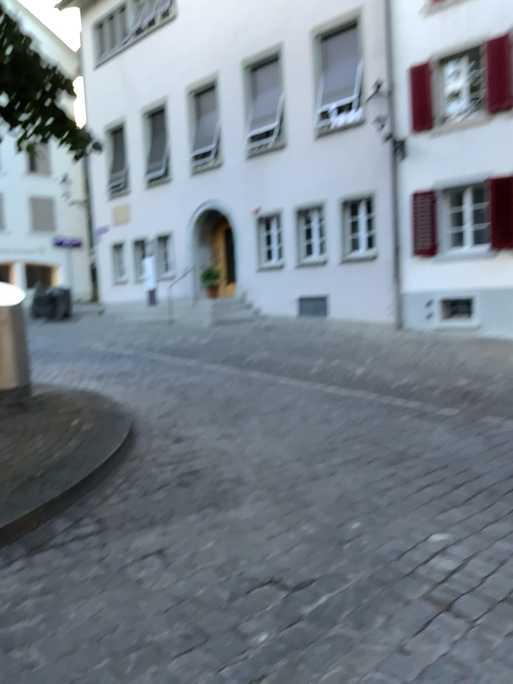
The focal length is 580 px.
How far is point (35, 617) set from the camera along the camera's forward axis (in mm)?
2129

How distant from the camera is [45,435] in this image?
415 cm

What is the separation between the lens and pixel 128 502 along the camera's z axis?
10.3 feet

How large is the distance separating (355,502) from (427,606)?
1.02 meters

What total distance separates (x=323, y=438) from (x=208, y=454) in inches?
39.2

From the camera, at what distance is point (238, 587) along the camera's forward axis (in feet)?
7.72

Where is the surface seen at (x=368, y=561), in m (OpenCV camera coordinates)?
(0.51, 1.02, 2.60)

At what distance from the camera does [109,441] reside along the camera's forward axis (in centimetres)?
403

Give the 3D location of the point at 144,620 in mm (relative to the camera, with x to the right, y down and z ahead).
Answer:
(-411, 1056, 2131)

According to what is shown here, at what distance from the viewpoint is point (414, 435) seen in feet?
15.5

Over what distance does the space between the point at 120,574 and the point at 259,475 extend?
4.44 feet

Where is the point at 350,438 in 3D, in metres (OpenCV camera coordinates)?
(0.75, 0.82, 4.56)

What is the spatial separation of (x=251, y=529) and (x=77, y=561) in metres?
0.84

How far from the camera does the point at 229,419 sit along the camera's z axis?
196 inches

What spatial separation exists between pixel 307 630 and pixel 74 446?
2.26 m

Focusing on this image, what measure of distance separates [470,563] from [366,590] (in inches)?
23.0

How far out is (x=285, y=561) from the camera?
101 inches

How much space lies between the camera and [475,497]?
3.43 metres
